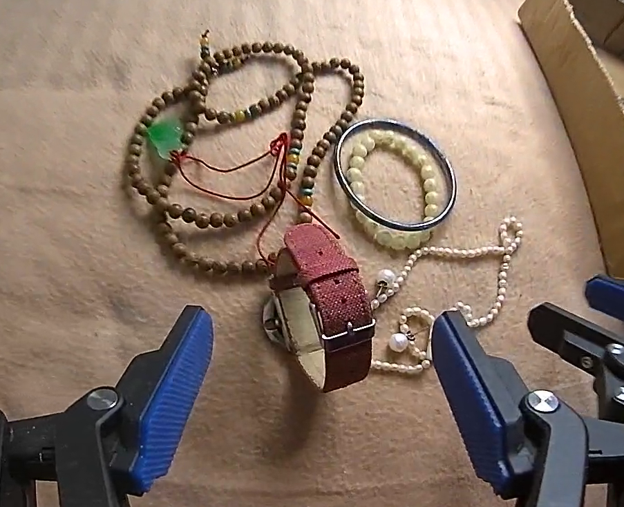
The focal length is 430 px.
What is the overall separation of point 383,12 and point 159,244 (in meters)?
0.227

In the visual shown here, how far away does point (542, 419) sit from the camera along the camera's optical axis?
0.231 feet

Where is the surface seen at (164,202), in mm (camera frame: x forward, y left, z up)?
(187, 68, 22)

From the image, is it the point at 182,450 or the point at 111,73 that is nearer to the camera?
the point at 182,450

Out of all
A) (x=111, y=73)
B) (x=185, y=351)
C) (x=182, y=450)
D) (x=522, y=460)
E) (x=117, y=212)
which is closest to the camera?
(x=522, y=460)

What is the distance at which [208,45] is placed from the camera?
0.228 metres

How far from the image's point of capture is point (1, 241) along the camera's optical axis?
0.553ft

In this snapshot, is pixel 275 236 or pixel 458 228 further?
pixel 458 228

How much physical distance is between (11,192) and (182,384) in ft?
0.524

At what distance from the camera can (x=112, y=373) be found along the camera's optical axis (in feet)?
0.544

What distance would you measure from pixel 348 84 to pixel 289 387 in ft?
0.569

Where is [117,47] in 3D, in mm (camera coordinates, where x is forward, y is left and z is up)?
(215, 119, 121)

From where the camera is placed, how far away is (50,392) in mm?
156

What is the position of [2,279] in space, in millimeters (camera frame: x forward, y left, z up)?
(164, 147, -17)

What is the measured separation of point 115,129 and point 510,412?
21.2 centimetres

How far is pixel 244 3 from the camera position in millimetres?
247

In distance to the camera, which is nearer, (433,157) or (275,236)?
(275,236)

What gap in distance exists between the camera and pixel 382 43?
26.0 cm

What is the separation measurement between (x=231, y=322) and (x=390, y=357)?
0.075 m

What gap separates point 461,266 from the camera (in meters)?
0.217

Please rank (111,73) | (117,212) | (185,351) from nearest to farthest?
(185,351), (117,212), (111,73)

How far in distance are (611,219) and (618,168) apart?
0.115 ft

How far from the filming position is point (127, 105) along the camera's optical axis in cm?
20.6
